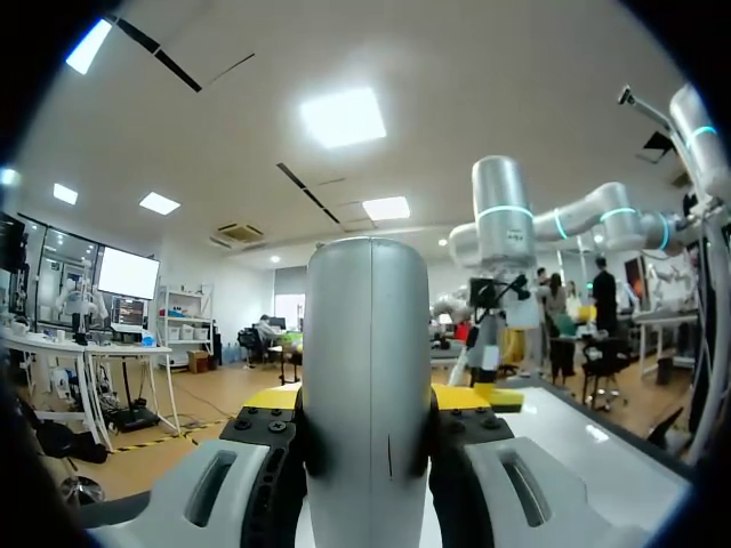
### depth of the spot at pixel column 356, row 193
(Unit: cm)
298

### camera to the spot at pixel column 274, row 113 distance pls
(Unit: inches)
61

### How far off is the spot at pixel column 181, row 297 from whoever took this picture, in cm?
358

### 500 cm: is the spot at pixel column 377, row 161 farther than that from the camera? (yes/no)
no

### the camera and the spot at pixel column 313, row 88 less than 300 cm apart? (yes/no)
yes

